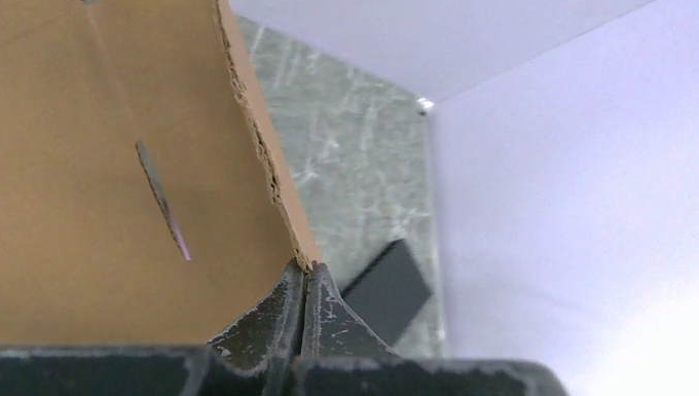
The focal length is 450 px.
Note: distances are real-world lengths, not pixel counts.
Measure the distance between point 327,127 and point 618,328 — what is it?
46.9 cm

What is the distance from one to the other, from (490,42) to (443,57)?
71 millimetres

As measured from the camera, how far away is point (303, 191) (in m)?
0.579

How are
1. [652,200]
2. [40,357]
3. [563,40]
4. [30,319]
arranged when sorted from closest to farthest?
[40,357]
[30,319]
[652,200]
[563,40]

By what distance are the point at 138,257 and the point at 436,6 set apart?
0.539 meters

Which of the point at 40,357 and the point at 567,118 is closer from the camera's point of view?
the point at 40,357

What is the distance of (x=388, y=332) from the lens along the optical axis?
588mm

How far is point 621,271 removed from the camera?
0.586m

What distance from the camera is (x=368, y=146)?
2.261ft

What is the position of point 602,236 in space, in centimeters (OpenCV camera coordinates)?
(34.1, 5.2, 60.9)

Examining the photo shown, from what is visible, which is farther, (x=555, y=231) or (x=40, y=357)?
(x=555, y=231)

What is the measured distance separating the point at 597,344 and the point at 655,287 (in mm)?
102

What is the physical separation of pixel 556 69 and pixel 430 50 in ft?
0.636

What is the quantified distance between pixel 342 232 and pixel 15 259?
44.4 cm

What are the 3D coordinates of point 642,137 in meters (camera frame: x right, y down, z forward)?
(0.381, -0.078, 0.595)

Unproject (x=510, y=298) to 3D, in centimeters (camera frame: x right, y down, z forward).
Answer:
(24.8, 15.6, 69.0)

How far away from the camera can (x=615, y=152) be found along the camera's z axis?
61.6cm

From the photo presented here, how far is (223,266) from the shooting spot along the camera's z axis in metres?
0.194

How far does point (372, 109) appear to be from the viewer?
715 millimetres

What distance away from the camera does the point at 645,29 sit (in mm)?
615

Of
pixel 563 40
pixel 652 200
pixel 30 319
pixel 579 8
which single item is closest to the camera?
pixel 30 319

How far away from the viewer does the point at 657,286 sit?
555 millimetres

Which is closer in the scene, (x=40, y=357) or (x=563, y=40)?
(x=40, y=357)
